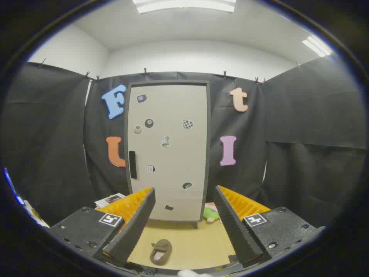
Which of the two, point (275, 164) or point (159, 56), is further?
point (159, 56)

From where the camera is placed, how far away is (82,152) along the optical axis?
916 mm

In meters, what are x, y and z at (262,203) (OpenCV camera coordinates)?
(0.860, 0.801, 1.008)

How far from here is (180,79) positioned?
1080 mm

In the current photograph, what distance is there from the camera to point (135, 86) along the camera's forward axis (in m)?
0.54

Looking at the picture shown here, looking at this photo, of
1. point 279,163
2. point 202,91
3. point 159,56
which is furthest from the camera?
point 159,56

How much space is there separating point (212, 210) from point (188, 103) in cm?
75.1

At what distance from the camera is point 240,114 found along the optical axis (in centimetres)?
110.0

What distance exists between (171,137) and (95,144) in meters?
0.92

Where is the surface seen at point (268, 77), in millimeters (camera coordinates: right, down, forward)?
(1029, -867, 1127)

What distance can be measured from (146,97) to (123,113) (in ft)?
2.15

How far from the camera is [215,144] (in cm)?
108.4

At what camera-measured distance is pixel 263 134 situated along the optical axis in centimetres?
110.9

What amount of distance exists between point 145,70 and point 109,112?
0.60 metres

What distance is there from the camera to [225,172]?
43.04 inches

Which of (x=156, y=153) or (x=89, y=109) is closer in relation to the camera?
(x=156, y=153)

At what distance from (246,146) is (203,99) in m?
0.82

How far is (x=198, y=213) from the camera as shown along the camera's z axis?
551 mm

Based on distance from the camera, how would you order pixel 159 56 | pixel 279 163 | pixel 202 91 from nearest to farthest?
pixel 202 91
pixel 279 163
pixel 159 56

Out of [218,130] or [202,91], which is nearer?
[202,91]

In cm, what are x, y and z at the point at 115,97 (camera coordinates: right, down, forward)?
(-67.1, -47.1, 105.3)

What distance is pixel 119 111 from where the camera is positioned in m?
1.06

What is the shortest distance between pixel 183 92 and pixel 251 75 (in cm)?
112.7
